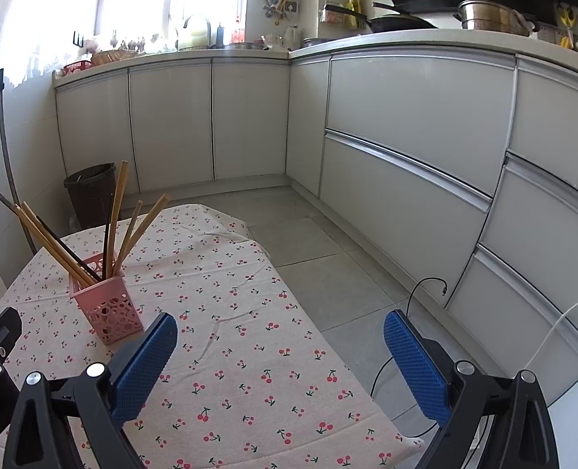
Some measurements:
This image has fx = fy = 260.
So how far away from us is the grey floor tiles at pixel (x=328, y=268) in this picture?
The grey floor tiles at pixel (x=328, y=268) sits about 879 mm away.

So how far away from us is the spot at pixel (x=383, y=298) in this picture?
The spot at pixel (x=383, y=298) sits about 756 mm away.

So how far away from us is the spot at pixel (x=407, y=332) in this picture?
The spot at pixel (x=407, y=332) sits about 89 mm away.

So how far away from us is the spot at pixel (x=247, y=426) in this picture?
The spot at pixel (x=247, y=426) sits about 210 mm away.

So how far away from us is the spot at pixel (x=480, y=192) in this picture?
The spot at pixel (x=480, y=192) sits about 456 mm away.

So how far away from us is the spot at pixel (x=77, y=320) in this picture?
The spot at pixel (x=77, y=320) sits about 288 mm away.

